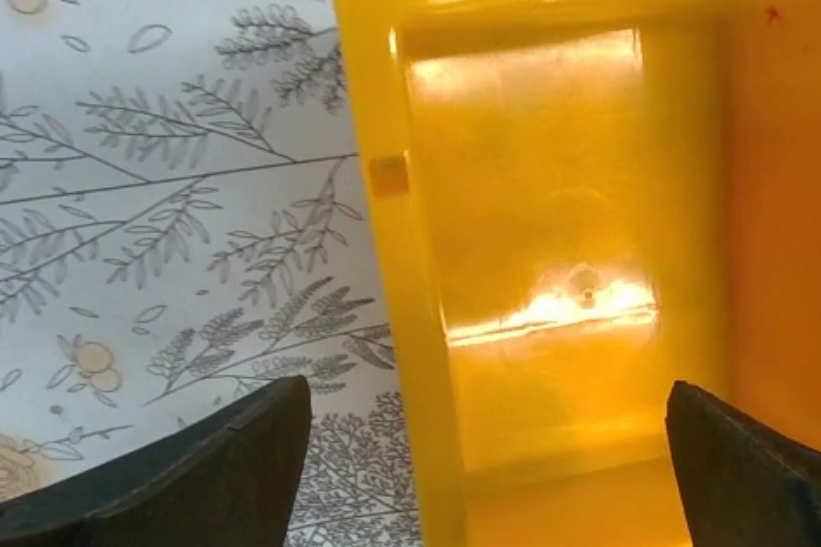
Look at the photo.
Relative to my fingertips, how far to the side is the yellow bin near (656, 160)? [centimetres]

Close to 5.0 cm to the right.

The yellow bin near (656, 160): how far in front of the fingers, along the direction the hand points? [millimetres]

87 mm forward.

